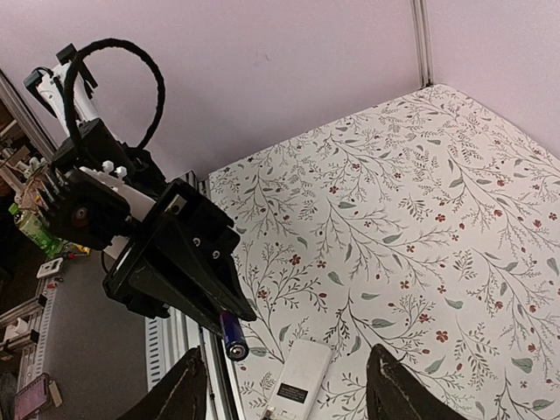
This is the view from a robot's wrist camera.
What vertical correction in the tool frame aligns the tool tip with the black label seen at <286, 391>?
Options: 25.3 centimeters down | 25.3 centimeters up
25.3 centimeters down

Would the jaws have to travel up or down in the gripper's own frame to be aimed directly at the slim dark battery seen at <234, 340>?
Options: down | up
down

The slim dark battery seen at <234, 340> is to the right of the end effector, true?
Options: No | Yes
No

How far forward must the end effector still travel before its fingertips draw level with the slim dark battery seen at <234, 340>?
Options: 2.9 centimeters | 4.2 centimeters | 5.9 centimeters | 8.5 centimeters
2.9 centimeters

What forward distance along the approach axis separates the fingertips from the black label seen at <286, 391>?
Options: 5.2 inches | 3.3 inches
5.2 inches

